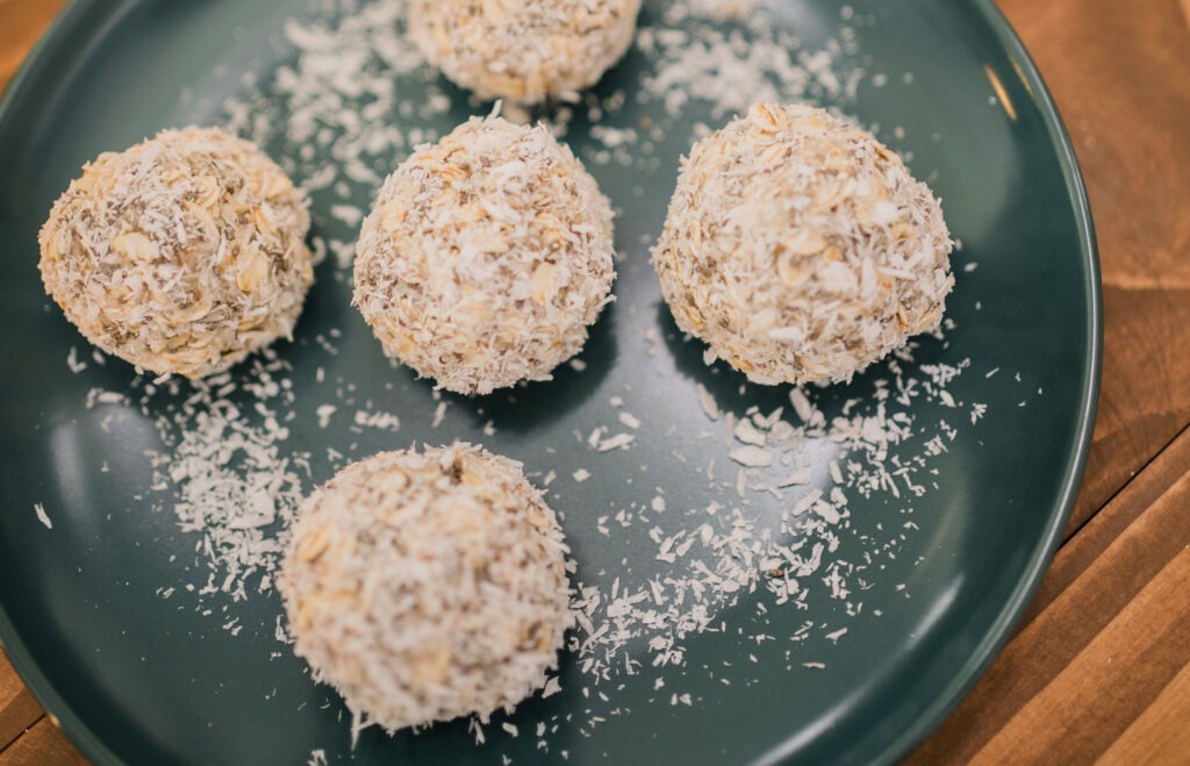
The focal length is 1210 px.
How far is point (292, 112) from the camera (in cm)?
22.2
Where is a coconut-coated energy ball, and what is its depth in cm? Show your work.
Pixel: (802, 247)
Edges: (672, 201), (943, 299)
Span in the image = sqrt((943 - 672)^2 + (299 - 201)^2) = 288 px
True span ≈ 4.3 cm
Distance = focal length * true span / span in the image = 1210 * 4.3 / 288 = 18.1 cm
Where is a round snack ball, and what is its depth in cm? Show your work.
Pixel: (428, 585)
Edges: (278, 585), (567, 585)
Span in the image = 567 - 278 = 289 px
True span ≈ 4.1 cm
Distance = focal length * true span / span in the image = 1210 * 4.1 / 289 = 17.2 cm
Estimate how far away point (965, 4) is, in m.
0.208
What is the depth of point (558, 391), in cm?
20.9
